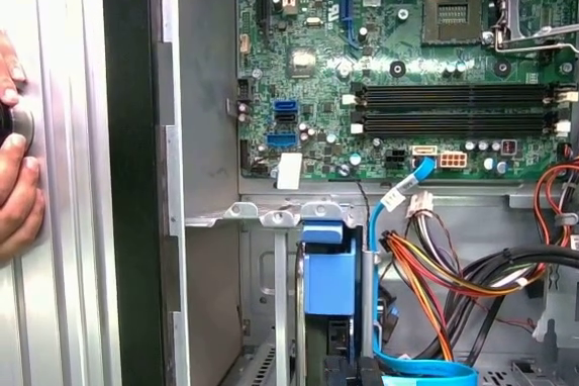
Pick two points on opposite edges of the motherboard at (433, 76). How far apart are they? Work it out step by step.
Physical size ~ 24.3 cm
Opposite edges: (238, 76), (574, 76)
Apparent size = 574 - 238 = 336 px
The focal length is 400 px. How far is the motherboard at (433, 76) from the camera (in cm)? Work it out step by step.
Depth = focal length * physical size / apparent size = 400 * 24.3 / 336 = 28.9 cm
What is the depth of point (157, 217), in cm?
15.6
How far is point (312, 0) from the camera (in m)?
0.292
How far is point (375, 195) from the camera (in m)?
0.311
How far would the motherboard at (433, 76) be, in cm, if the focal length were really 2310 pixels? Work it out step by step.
Depth = focal length * physical size / apparent size = 2310 * 24.3 / 336 = 167.1 cm
